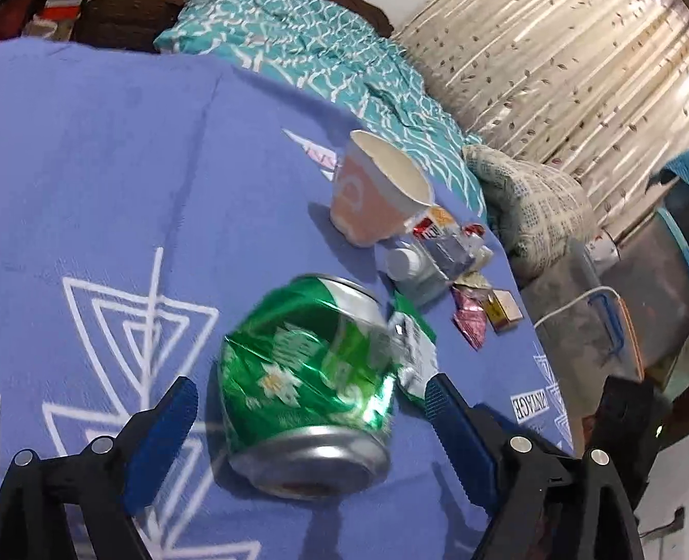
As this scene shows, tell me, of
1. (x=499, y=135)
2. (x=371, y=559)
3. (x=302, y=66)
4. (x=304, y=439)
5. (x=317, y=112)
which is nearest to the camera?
(x=304, y=439)

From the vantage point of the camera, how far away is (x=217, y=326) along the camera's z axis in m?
0.157

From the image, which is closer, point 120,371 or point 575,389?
point 120,371

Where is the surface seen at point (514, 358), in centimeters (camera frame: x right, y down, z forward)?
(25.0, 10.9, 40.2)

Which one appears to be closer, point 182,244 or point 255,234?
point 182,244

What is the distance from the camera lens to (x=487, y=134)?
58.33 inches

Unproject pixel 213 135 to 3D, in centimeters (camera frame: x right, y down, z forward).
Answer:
(-12.1, -14.0, 26.0)

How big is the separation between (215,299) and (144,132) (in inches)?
6.68

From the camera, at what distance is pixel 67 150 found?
0.145m

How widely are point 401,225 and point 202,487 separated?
9.24 inches

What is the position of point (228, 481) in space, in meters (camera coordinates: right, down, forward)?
(-0.051, 0.091, 0.114)

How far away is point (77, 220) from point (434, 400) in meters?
0.202

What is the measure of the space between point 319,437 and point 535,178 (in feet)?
3.283

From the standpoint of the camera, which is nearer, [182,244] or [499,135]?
[182,244]

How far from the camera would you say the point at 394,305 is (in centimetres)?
25.4

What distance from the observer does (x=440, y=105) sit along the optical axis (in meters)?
1.644

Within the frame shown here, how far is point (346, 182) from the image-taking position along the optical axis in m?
0.263

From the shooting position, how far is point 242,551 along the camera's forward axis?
0.315ft

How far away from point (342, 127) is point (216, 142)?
0.801 feet

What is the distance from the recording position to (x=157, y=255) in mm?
155

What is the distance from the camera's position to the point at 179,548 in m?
0.081

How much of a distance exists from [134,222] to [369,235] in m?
0.188

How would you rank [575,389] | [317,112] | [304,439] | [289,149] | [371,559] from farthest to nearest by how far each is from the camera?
[575,389], [317,112], [289,149], [371,559], [304,439]
